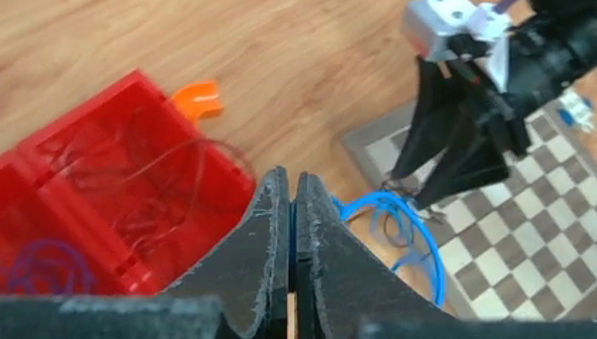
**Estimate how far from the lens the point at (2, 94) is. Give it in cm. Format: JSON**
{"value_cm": 55.0}

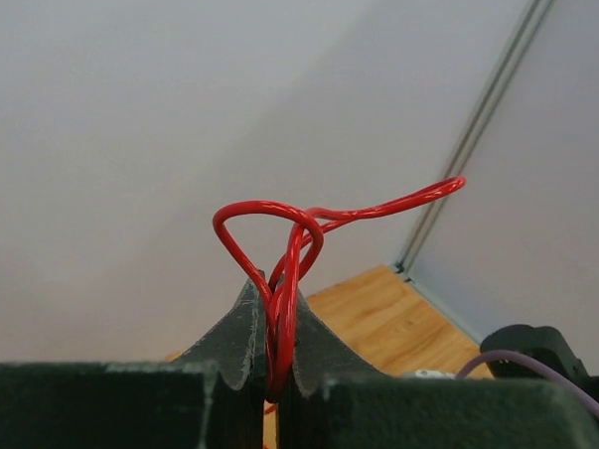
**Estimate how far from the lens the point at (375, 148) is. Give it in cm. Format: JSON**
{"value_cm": 71.0}

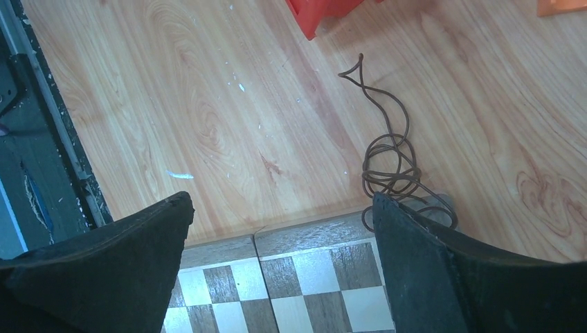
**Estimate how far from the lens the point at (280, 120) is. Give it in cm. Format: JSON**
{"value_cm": 24.8}

